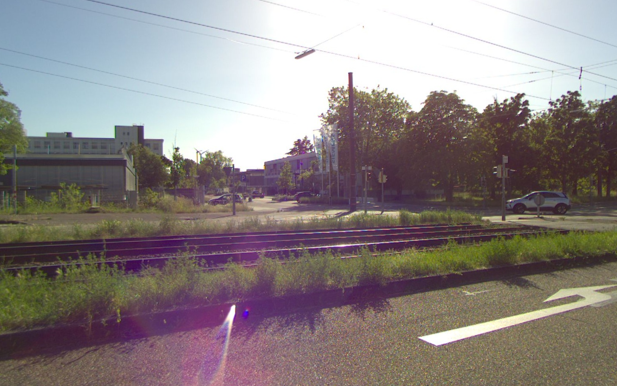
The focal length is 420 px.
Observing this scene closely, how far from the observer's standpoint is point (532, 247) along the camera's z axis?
27.8 feet

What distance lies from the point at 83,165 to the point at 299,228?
118ft

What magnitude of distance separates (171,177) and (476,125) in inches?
1417

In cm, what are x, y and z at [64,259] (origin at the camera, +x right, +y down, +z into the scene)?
(-463, 122, 772)

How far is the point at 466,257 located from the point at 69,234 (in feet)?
31.5

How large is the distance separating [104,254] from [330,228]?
290 inches

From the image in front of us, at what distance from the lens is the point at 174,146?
3199cm

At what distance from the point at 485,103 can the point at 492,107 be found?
3.55 feet

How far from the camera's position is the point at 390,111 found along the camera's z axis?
62.9 metres

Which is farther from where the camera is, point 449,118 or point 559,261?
point 449,118

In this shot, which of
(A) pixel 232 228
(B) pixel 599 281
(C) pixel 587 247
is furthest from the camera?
(A) pixel 232 228

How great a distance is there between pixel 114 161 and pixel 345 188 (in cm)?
2499

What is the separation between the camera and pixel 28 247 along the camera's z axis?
9.38 m

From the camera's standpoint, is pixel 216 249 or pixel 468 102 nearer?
pixel 216 249

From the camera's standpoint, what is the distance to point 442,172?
46.1m

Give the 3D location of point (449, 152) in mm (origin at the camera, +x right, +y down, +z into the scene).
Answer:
(14732, -4104, 44497)

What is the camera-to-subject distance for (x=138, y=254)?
27.9 ft

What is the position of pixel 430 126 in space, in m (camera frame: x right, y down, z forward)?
(13.51, -7.19, 47.16)

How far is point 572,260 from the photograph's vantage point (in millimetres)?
8799

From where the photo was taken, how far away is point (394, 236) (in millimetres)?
12589

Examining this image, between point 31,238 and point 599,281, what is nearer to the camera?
point 599,281

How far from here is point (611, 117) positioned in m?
59.0

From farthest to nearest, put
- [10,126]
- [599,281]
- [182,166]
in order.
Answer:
[10,126] → [182,166] → [599,281]
